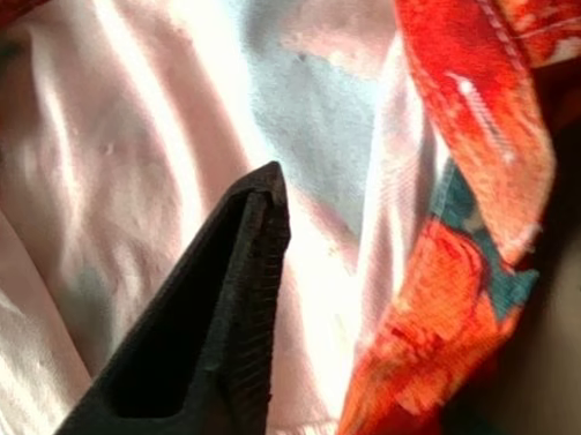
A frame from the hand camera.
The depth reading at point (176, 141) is 0.211 m.
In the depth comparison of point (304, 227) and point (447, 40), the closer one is point (447, 40).
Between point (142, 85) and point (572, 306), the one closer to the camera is point (572, 306).
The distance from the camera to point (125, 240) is 0.214 m.
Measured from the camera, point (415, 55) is 0.144 m away.
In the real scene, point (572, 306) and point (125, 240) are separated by 0.124 m, point to point.
